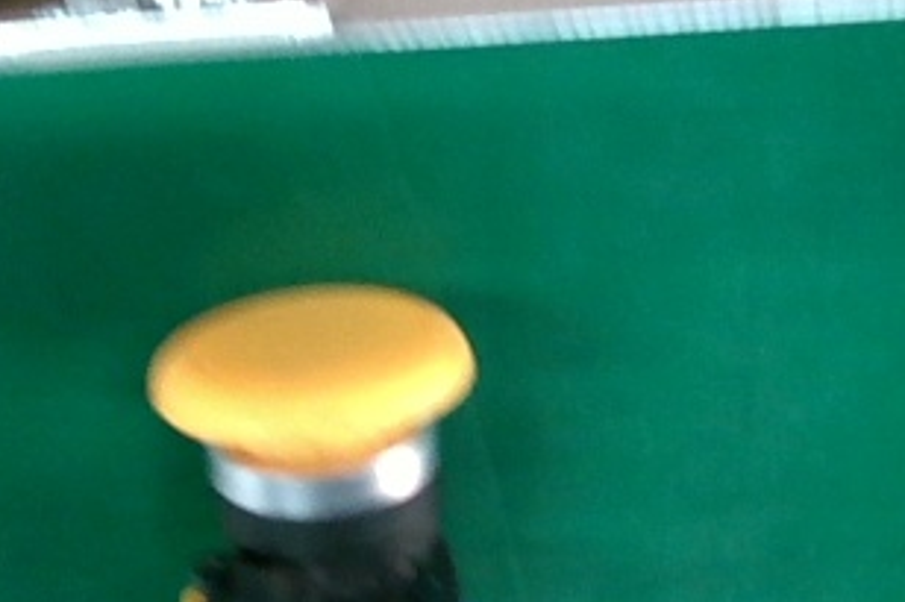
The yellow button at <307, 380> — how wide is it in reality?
Looks like 4.0 cm.

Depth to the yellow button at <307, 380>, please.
It's about 14.0 cm away.

